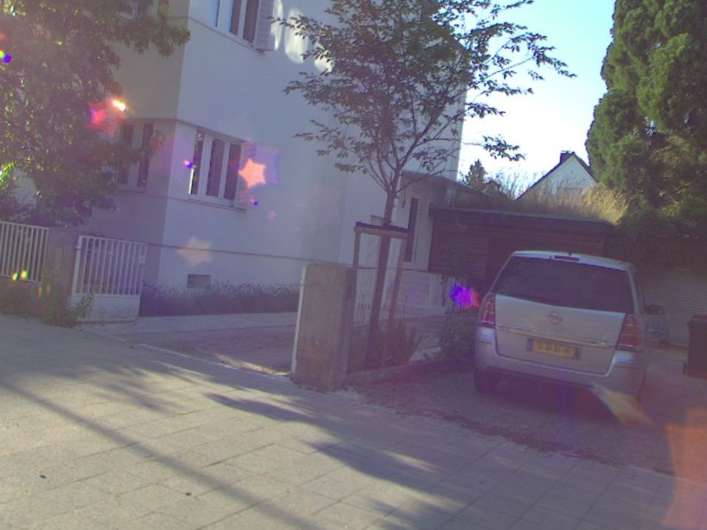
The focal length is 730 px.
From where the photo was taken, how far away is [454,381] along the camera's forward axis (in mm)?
8760

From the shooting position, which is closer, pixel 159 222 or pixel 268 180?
pixel 159 222

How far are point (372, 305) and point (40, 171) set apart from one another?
17.1 feet

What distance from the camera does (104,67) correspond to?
10.2 meters

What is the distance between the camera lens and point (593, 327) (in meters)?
7.24

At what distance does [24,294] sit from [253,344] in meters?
3.09

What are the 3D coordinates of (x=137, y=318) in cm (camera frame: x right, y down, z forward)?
(-304, 72, 1015)

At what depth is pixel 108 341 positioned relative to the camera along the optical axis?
8496 millimetres

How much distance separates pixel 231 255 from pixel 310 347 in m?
6.67

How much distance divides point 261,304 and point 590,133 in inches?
826

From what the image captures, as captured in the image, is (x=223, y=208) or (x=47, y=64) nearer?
(x=47, y=64)

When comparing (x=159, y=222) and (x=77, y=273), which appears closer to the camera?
(x=77, y=273)

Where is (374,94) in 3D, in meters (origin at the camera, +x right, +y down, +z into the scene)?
(0.22, -1.81, 8.07)

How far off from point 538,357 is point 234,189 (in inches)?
318

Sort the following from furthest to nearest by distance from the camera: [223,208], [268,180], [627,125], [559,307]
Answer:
[627,125]
[268,180]
[223,208]
[559,307]

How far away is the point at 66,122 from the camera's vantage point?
9.61 m

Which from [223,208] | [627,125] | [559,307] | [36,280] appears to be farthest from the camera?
[627,125]

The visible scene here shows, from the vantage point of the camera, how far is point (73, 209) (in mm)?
12491

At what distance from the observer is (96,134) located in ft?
34.9

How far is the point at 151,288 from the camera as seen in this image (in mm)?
11451

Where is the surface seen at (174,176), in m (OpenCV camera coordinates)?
(-3.02, -1.44, 12.18)

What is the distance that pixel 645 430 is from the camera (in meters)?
7.42

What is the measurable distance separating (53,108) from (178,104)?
262 centimetres
